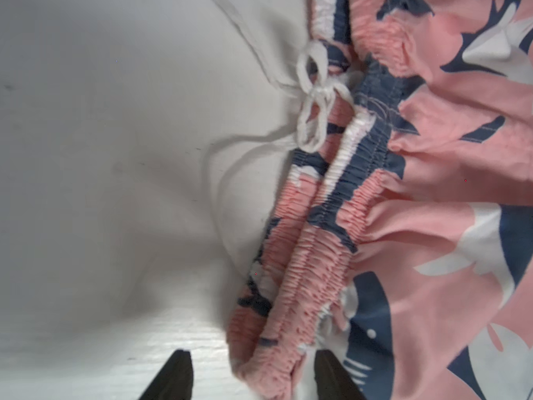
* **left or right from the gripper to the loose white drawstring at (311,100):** right
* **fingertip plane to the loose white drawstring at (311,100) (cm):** 6.8
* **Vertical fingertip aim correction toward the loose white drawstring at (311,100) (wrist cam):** up
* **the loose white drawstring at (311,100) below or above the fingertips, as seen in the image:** above
